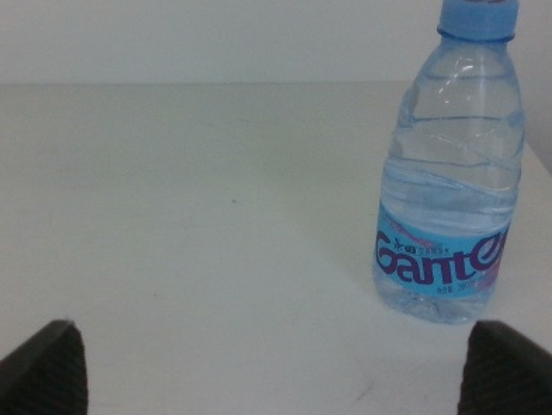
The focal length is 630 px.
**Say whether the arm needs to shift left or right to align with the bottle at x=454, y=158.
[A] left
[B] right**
B

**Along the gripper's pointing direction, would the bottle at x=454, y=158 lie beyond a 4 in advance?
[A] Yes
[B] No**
A

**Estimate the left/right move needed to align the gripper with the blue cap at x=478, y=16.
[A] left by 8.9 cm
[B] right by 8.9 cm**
B

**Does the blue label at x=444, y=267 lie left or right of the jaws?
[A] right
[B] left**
A

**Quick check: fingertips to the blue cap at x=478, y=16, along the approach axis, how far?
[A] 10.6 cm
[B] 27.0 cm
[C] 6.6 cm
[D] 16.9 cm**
D

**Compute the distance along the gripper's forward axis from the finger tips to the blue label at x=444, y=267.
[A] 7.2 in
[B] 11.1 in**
A

